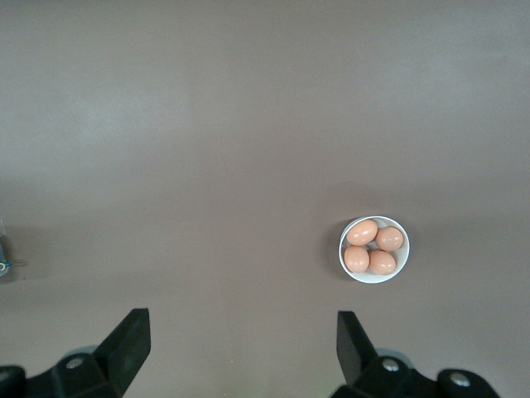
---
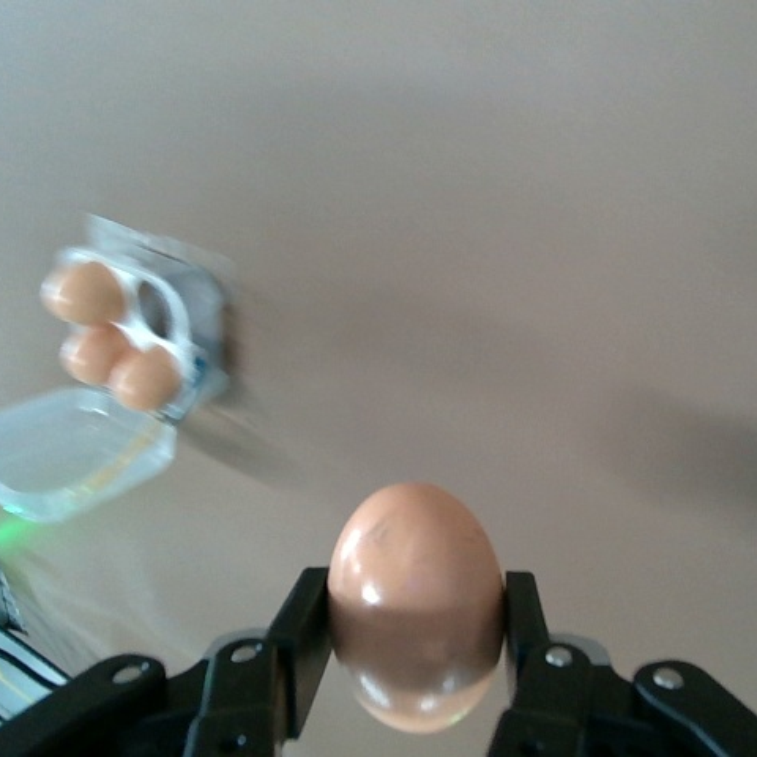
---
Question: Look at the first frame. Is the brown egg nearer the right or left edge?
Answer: right

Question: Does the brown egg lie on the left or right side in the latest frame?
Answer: left

